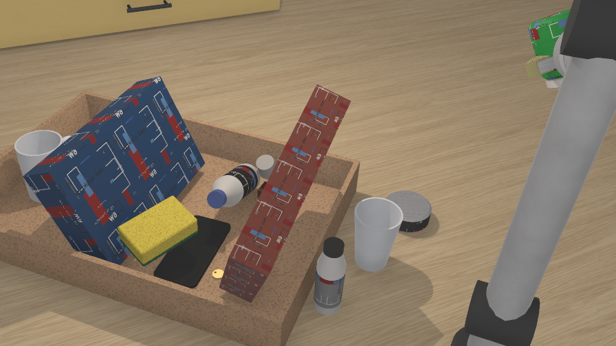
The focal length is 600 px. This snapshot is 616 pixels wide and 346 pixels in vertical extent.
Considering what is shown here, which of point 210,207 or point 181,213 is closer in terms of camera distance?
point 181,213

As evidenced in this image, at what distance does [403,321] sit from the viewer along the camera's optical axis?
918mm

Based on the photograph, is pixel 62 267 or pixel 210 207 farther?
pixel 210 207

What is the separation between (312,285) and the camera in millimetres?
961

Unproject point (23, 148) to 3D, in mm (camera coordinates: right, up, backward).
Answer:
(-505, 43, -1058)

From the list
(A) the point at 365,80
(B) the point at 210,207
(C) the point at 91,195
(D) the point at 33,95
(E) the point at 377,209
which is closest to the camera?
(C) the point at 91,195

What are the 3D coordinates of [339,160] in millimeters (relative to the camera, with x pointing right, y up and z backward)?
(60, 24, -1113)

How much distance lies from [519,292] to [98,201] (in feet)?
2.02

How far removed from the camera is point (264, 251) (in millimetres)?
757

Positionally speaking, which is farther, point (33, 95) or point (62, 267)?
point (33, 95)

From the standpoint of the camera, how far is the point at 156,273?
95.1 centimetres

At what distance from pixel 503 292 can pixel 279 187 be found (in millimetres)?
313

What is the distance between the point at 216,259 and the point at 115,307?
0.18 m

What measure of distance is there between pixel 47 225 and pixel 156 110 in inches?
10.75

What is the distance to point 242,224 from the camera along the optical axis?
1061mm

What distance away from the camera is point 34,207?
1065 millimetres

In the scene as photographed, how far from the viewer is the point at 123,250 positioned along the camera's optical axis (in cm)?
94.8

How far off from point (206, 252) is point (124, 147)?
0.22m

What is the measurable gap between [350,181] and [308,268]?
23.0 centimetres

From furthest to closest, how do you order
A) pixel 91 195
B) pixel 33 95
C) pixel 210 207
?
pixel 33 95
pixel 210 207
pixel 91 195

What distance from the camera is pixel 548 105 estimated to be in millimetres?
1456

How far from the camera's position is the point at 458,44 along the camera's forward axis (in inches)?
66.72

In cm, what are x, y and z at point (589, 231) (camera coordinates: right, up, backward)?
(52.1, -10.9, -110.4)
